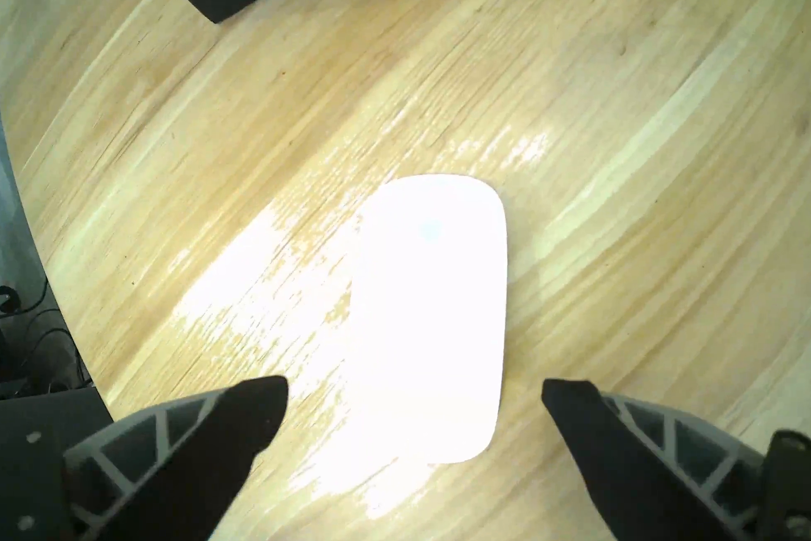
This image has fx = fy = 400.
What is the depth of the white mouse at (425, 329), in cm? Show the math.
Real size ≈ 11.3 cm
Edges: (419, 460), (434, 175)
Apparent size = √((434 − 419)² + (460 − 175)²) = 285 px
Depth = focal length × real size / apparent size = 400 × 11.3 / 285 = 15.9 cm
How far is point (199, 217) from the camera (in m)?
0.19
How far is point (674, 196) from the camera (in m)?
0.15
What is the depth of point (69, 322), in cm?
20.0
